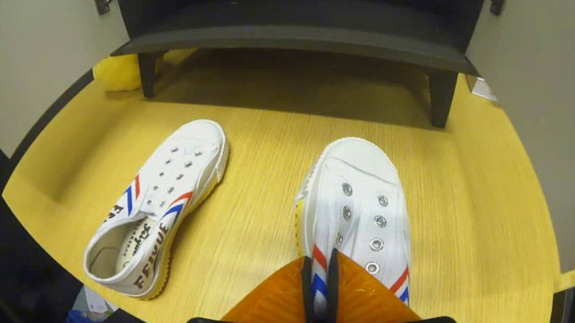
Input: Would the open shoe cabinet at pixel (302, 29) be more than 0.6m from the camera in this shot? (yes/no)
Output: no
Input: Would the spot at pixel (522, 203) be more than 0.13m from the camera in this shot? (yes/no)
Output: yes
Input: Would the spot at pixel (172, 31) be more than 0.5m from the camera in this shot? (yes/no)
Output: no
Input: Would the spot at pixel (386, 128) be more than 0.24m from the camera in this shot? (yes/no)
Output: yes
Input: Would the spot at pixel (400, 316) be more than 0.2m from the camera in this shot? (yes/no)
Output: no
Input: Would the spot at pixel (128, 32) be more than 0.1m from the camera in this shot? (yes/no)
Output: yes
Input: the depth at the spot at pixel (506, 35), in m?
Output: 0.121m
